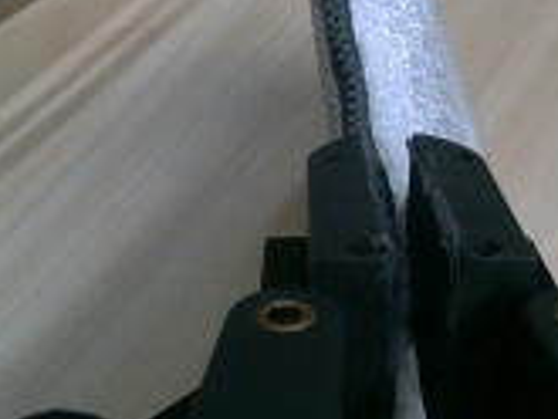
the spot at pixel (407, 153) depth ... 11.2 cm.
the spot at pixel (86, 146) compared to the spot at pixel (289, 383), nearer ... The spot at pixel (289, 383).
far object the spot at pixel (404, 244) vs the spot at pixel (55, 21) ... The spot at pixel (55, 21).
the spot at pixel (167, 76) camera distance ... 20.3 cm.
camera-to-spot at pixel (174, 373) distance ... 16.6 cm.
